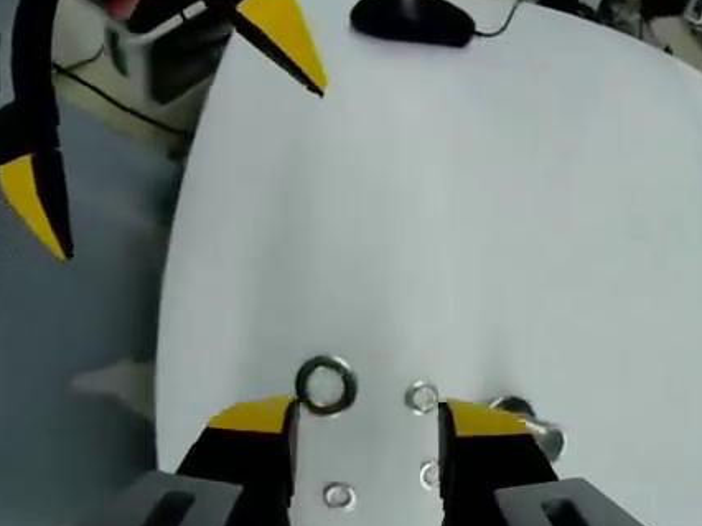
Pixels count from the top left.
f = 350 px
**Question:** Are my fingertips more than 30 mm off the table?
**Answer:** yes

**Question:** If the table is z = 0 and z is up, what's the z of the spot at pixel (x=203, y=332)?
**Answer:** It's 0 mm up.

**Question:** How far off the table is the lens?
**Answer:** It's 206 mm up.

